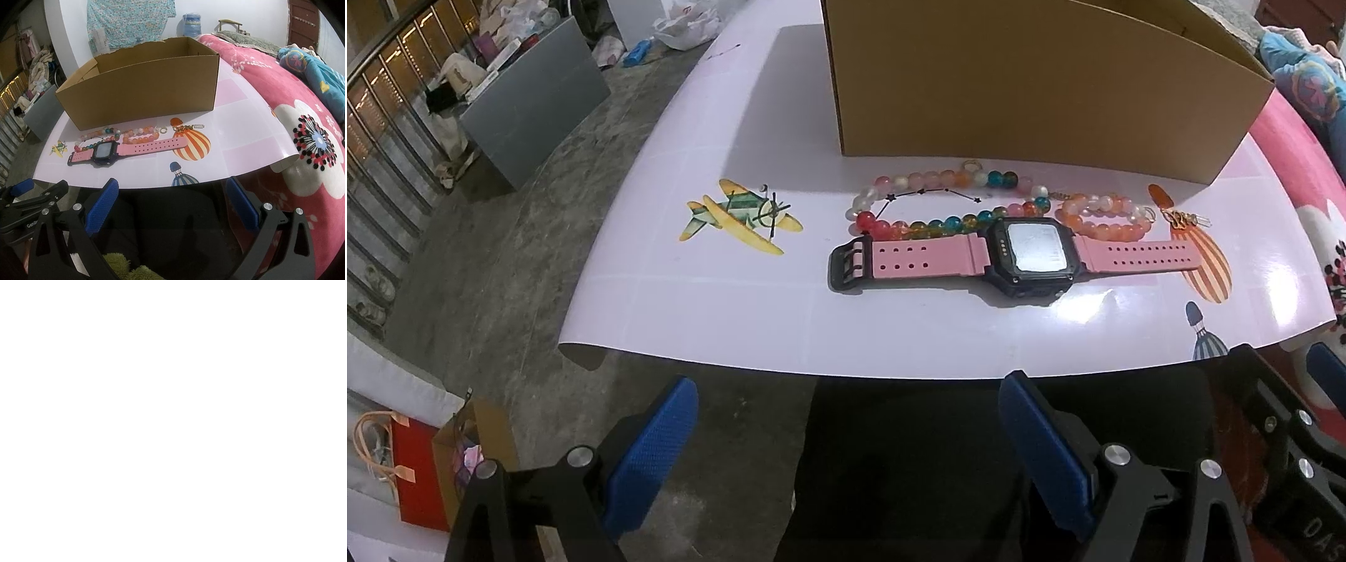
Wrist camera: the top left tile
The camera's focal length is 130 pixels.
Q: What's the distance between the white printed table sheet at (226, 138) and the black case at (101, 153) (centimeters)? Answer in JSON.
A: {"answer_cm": 19.1}
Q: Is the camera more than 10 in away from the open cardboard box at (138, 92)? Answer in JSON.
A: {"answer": false}
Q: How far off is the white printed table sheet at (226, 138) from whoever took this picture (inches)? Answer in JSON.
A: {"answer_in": 7.6}
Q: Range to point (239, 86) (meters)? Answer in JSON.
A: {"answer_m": 0.270}
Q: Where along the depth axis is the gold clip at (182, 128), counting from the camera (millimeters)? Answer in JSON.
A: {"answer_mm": 212}
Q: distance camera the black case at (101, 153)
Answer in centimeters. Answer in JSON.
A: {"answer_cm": 17.8}
